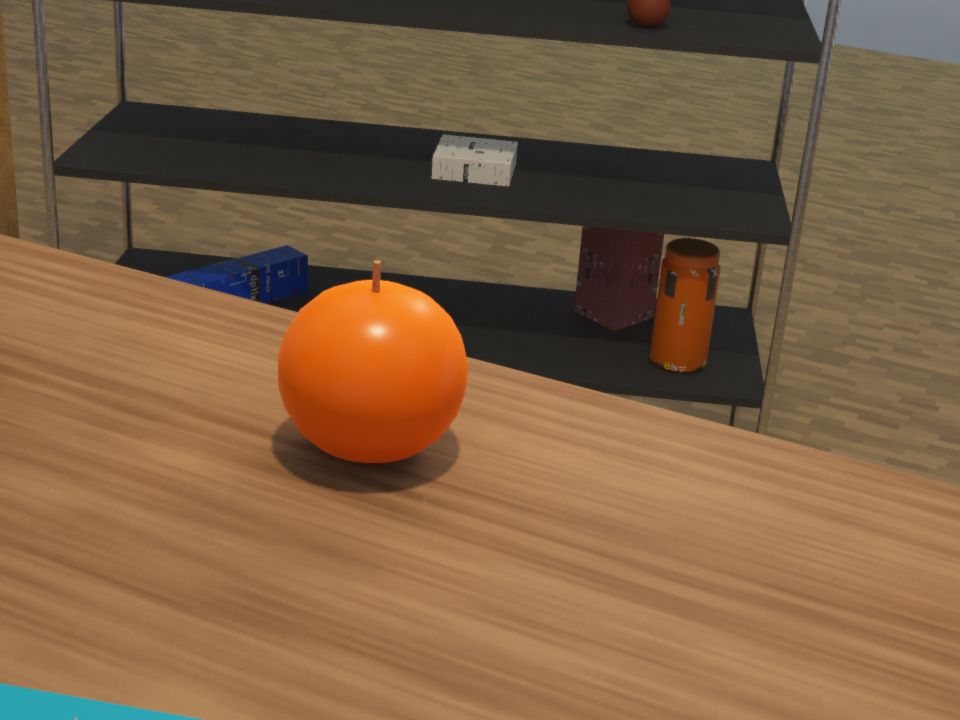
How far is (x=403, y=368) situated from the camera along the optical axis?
0.455 meters

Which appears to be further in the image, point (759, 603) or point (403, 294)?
point (403, 294)

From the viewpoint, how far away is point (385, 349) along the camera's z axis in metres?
0.454

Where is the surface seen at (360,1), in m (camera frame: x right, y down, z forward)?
(-0.121, -0.364, 1.503)

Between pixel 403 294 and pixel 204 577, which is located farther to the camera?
pixel 403 294

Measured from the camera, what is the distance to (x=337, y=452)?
470 millimetres

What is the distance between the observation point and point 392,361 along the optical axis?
1.488 feet

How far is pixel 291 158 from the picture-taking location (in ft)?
5.363

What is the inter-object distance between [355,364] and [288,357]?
26 mm

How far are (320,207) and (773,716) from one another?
2811mm

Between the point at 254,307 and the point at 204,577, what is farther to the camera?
the point at 254,307

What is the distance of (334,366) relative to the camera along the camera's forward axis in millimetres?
454

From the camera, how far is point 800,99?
13.557ft

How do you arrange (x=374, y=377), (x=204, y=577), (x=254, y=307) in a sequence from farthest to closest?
1. (x=254, y=307)
2. (x=374, y=377)
3. (x=204, y=577)

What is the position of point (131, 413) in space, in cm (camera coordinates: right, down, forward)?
(-11.9, 1.8, 50.6)

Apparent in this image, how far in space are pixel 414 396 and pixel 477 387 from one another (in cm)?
8.5

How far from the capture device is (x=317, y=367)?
0.456 metres

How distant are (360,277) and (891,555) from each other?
141.0 centimetres

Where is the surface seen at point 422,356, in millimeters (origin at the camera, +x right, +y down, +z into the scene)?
(-18, -1, 458)

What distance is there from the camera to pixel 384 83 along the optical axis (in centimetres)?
400.6

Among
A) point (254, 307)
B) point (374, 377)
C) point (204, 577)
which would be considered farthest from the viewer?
point (254, 307)

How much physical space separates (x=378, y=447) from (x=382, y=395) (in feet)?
0.064

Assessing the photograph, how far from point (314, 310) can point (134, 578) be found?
10.2 centimetres
